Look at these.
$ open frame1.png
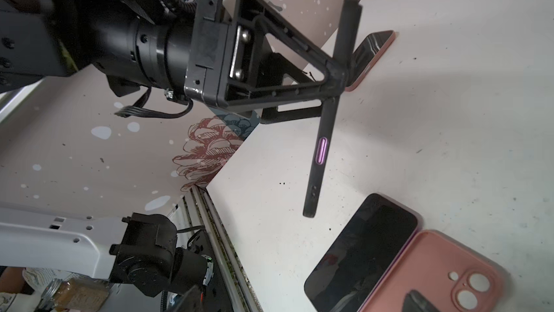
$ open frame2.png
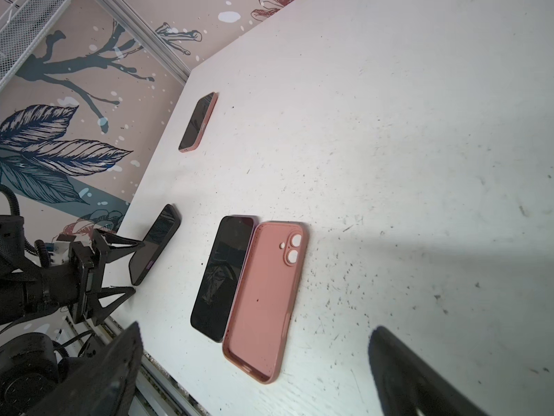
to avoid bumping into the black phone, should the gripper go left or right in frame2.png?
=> right
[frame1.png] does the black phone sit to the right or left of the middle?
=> right
